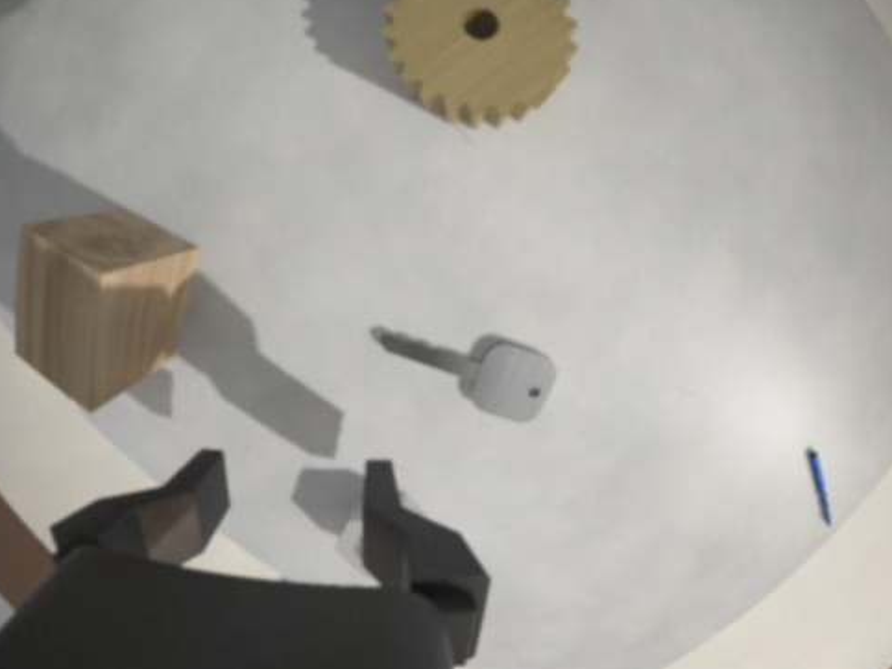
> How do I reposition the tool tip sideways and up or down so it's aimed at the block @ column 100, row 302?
4.6 cm left / 6.5 cm up
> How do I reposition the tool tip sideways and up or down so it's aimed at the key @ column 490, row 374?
6.4 cm right / 3.9 cm up
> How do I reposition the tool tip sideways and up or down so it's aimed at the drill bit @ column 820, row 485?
23.5 cm right / 2.1 cm down
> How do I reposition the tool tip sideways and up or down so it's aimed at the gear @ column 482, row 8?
5.5 cm right / 14.0 cm up
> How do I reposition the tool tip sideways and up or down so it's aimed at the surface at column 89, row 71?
9.2 cm left / 15.8 cm up
